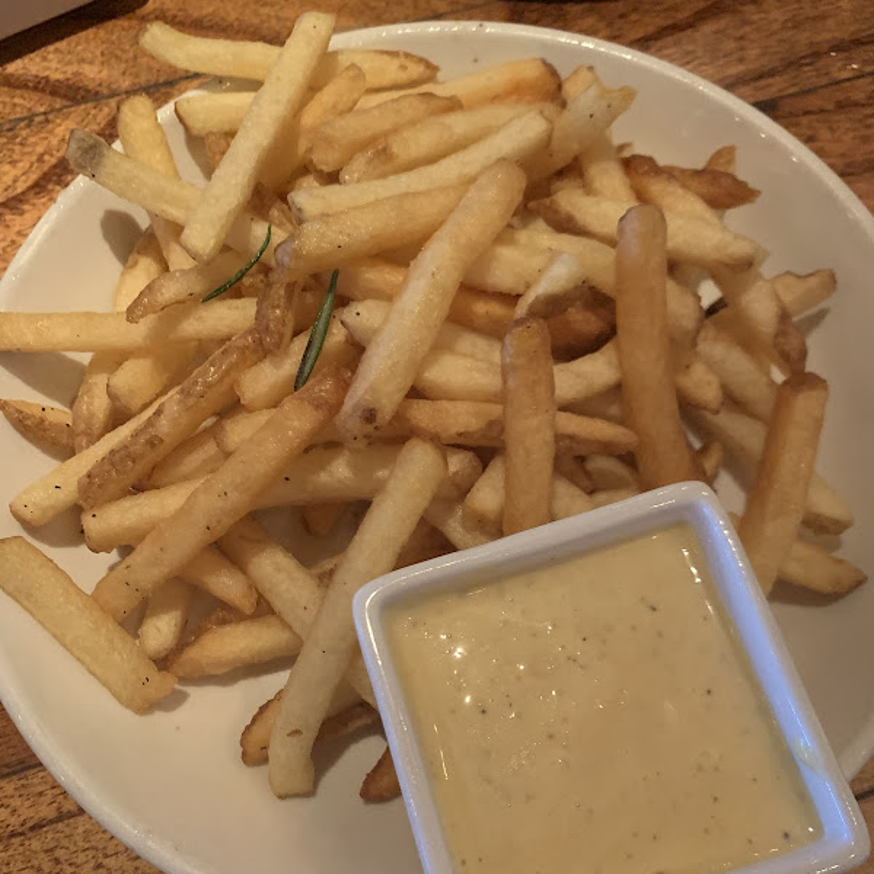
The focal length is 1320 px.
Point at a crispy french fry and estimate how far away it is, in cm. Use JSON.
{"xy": [338, 613], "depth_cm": 25.0}
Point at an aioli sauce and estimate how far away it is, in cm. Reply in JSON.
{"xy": [596, 720], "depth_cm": 23.0}
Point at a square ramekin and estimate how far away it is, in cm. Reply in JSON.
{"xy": [737, 613], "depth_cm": 23.3}
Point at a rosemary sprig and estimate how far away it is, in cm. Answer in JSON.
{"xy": [316, 335], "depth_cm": 26.5}
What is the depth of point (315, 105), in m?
0.289
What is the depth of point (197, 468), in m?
0.274
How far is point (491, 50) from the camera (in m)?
0.320
